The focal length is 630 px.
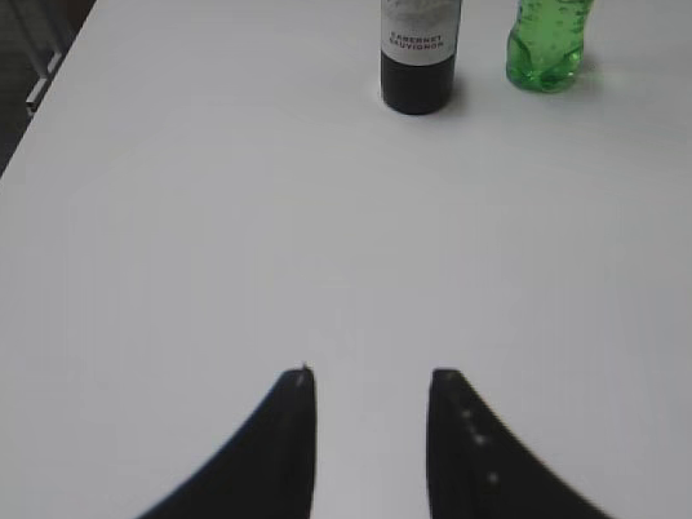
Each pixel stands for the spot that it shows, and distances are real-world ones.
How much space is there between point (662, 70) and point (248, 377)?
46.5cm

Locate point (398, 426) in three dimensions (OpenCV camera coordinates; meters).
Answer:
(0.031, 0.098, 0.374)

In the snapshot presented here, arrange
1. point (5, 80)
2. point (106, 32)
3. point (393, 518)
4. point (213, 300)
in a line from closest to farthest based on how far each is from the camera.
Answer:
point (393, 518) < point (213, 300) < point (106, 32) < point (5, 80)

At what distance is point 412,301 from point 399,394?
70 millimetres

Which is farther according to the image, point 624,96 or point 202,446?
point 624,96

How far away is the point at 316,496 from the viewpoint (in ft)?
1.156

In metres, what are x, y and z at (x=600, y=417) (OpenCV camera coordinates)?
(0.149, 0.092, 0.370)

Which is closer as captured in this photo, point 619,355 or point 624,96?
point 619,355

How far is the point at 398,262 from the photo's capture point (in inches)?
17.83

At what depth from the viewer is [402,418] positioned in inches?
14.85

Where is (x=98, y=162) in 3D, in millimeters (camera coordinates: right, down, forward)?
(-210, -83, 545)

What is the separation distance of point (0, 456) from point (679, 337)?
41.9cm

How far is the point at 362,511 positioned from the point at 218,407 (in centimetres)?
10.7

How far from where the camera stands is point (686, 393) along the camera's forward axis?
1.232ft

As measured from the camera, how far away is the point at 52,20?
765mm

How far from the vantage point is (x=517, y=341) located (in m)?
0.406

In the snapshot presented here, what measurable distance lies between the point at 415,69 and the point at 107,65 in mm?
317

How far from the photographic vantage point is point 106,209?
0.507 m

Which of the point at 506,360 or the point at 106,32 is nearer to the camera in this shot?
the point at 506,360

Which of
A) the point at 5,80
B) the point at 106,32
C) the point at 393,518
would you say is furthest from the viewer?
the point at 5,80

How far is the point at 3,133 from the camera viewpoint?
69.96 inches

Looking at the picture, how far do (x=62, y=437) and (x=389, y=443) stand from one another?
0.638 feet

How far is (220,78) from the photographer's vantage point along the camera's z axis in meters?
0.612
